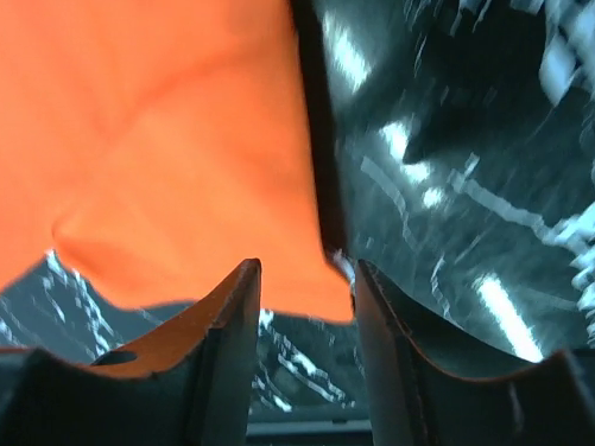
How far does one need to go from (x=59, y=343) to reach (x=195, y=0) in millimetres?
324

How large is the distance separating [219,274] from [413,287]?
0.324 ft

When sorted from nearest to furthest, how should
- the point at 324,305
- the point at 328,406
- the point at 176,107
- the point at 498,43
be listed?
1. the point at 498,43
2. the point at 176,107
3. the point at 324,305
4. the point at 328,406

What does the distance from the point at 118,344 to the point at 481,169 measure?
0.942 feet

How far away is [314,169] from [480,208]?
2.49 inches

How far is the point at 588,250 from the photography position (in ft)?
0.518

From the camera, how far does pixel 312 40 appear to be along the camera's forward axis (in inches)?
5.90

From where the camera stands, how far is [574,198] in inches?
5.85

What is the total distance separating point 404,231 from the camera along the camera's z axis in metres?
0.183

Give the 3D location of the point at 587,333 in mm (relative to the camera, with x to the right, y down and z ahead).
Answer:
(115, 44, 180)

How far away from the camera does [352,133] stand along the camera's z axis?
0.542ft

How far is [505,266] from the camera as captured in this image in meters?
0.175

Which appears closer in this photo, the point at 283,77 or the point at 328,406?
the point at 283,77

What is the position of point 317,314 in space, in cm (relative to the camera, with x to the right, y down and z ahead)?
(1.0, 4.5, 23.0)

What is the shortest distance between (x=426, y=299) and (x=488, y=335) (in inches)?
1.23

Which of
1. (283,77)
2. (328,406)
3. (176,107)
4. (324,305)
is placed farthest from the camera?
(328,406)

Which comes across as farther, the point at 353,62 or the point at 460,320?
the point at 460,320

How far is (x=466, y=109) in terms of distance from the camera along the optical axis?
5.70 inches

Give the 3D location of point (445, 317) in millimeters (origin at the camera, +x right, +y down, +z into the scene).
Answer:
(65, 41, 203)

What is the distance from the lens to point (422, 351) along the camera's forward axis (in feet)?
0.254

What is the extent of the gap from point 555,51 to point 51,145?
0.714 feet

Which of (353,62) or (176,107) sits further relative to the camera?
(176,107)

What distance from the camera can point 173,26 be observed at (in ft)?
0.533
